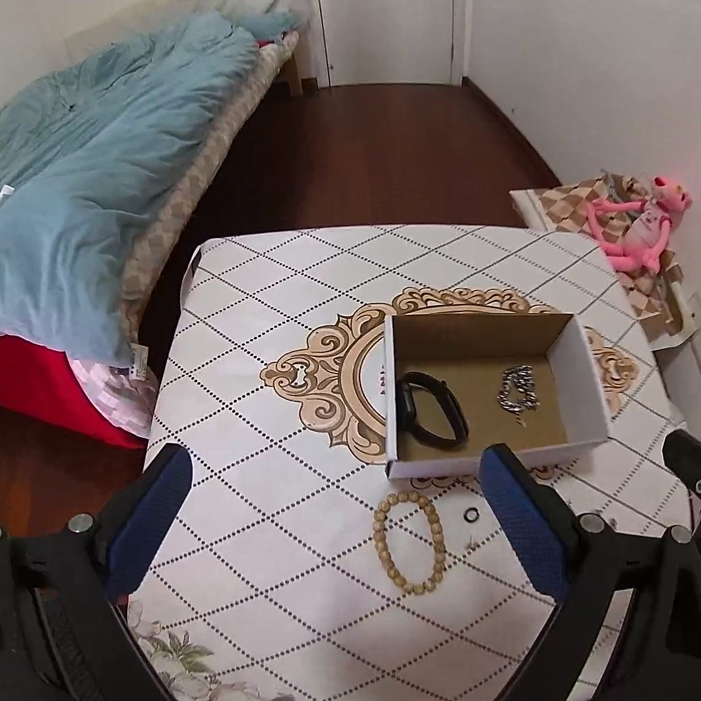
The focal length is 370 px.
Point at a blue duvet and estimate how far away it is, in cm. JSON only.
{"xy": [91, 145], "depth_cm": 43.4}
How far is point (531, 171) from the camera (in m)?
1.287
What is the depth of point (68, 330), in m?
0.345
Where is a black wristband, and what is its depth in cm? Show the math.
Position in the image: (424, 381)
Edge pixels: (432, 376), (432, 447)
Apparent size = 447 - 376 = 71 px
Real size: about 6.3 cm
Distance = focal length * real size / apparent size = 370 * 6.3 / 71 = 32.8 cm
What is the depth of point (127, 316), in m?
0.477
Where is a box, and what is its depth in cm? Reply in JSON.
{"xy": [467, 351], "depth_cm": 33.2}
